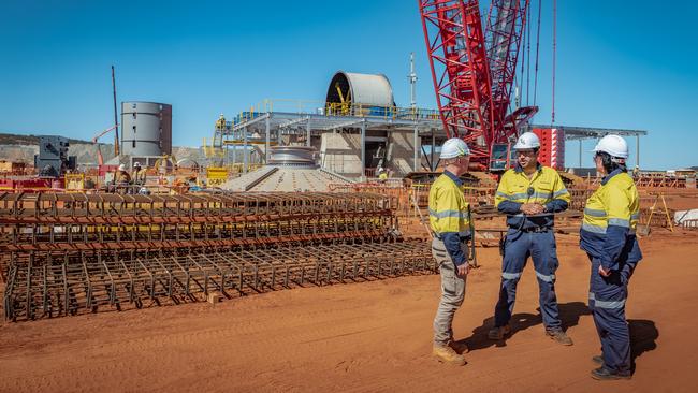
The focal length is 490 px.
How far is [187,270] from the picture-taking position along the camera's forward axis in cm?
662

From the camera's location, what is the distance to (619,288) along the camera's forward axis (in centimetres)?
390

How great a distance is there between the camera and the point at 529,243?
185 inches

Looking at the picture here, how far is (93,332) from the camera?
5.01 meters

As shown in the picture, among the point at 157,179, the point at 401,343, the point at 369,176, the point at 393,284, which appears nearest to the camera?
the point at 401,343

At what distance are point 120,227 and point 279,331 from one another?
4.64m

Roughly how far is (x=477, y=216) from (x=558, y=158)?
12.1 metres

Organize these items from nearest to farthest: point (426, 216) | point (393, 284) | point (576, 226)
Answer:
point (393, 284) → point (576, 226) → point (426, 216)

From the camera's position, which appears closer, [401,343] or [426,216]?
[401,343]

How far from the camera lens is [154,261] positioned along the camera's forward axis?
7.45 m

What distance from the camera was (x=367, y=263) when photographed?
7.66m

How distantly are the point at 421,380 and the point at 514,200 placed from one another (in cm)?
203

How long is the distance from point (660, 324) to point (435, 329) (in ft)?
8.77

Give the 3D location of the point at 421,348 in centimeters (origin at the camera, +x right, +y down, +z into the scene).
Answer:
(67, 141, 451)

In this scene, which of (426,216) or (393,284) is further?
(426,216)

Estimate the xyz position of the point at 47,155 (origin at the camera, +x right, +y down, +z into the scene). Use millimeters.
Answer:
(-13818, -1897, 22359)

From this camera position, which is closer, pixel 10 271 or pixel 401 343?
pixel 401 343

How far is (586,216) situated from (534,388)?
4.99ft

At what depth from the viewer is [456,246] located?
13.4 feet

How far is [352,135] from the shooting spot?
99.2 feet

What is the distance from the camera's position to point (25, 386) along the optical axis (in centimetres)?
372

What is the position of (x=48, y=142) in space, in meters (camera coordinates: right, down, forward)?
(-13.61, -2.46, 22.09)

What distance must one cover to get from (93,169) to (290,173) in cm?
3332
